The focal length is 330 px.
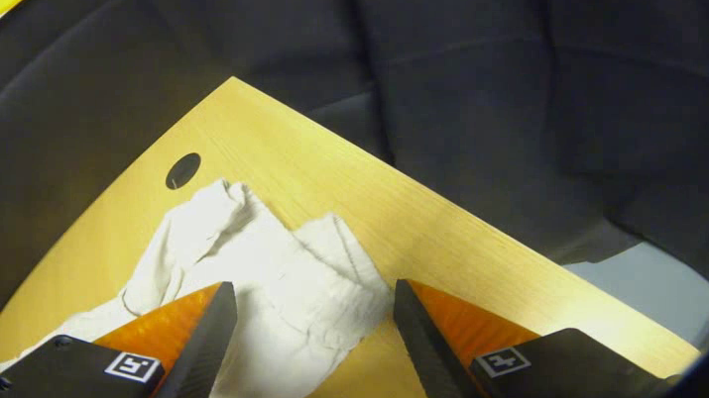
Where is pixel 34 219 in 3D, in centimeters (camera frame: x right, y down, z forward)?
(-44.0, 5.9, 27.6)

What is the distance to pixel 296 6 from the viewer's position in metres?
0.338

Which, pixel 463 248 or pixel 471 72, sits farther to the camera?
pixel 471 72

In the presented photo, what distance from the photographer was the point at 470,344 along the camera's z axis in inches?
3.58

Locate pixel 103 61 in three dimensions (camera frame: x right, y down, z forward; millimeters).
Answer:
(-280, -168, 243)

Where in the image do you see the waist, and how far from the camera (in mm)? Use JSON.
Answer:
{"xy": [344, 290], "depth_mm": 155}

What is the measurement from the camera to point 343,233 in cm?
18.6

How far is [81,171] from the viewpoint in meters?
0.306

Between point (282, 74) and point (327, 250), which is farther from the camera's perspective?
point (282, 74)

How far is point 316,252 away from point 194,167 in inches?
7.80

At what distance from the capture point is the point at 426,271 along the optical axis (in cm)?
16.3

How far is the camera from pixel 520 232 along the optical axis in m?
0.563

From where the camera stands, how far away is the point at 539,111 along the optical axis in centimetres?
42.0

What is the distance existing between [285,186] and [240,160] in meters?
0.072

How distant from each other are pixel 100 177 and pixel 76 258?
13.6 cm

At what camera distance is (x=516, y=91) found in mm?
409

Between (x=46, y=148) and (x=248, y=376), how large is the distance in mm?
374

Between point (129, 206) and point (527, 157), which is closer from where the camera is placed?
point (129, 206)
